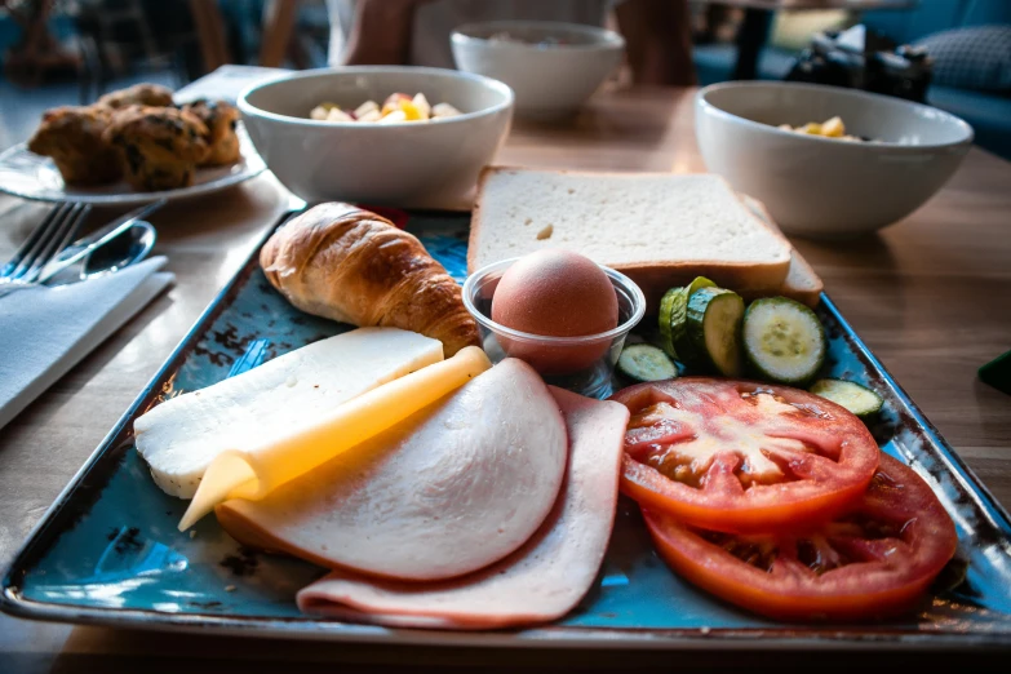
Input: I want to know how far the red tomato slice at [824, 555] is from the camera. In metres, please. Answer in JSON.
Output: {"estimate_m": 0.201}
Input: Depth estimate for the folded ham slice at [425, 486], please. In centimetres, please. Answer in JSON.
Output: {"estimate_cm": 21.4}
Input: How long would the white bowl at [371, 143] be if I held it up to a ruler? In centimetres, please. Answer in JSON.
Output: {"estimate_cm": 11.8}
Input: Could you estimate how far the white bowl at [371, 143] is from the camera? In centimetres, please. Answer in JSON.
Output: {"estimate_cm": 35.2}
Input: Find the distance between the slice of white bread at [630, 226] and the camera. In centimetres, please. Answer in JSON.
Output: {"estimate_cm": 35.5}
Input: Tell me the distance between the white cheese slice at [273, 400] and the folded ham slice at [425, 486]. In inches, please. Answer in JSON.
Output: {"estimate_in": 2.4}
